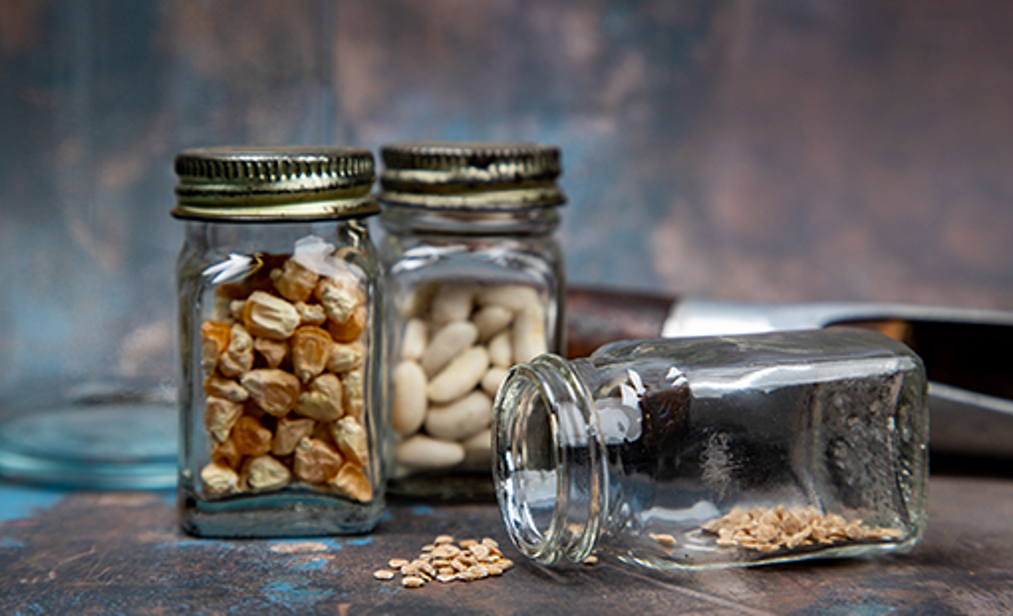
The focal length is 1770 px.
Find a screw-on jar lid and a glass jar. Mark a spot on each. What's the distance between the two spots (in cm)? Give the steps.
Screw-on jar lid: pixel (275, 183), depth: about 36.4 cm
Glass jar: pixel (718, 452), depth: about 36.2 cm
Gap across the image: about 10.6 cm
Depth gap = 36.4 - 36.2 = 0.2 cm
Straight-line distance = sqrt(gap across the image^2 + depth gap^2) = sqrt(10.6^2 + 0.2^2) = 10.6 cm
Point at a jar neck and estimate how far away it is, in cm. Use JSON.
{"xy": [551, 460], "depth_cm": 38.2}
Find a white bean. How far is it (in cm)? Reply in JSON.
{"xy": [408, 398], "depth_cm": 40.2}
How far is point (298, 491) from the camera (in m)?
0.378
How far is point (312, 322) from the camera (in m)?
0.371
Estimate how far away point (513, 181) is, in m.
0.397
